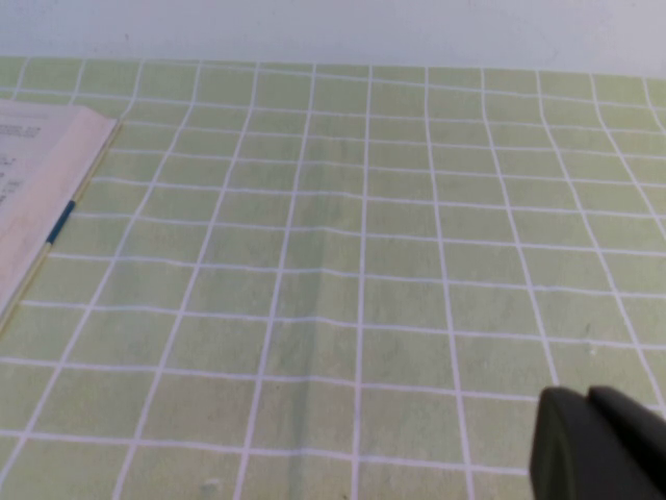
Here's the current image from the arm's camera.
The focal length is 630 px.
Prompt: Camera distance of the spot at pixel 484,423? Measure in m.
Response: 0.30 m

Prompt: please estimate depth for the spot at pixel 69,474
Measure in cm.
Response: 27 cm

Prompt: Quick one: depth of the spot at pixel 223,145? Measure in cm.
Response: 47 cm

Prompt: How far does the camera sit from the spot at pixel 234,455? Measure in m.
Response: 0.28 m

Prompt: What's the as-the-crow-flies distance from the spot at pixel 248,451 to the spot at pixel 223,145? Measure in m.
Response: 0.26 m

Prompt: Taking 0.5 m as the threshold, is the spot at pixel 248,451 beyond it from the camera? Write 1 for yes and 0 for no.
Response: 0

